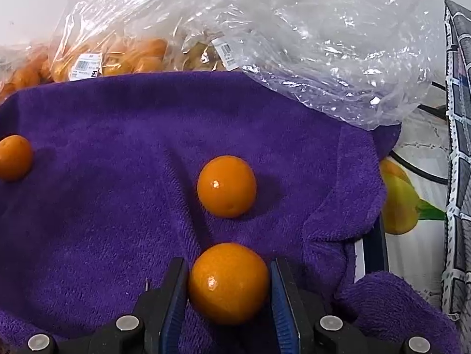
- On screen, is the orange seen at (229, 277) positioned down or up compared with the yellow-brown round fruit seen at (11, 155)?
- down
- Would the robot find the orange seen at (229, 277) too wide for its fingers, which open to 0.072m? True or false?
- false
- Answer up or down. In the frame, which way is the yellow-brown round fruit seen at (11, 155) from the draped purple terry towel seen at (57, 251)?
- up
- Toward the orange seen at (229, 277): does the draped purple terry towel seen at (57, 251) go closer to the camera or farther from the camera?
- closer
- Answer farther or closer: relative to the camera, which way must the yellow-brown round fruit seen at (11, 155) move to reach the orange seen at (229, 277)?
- closer
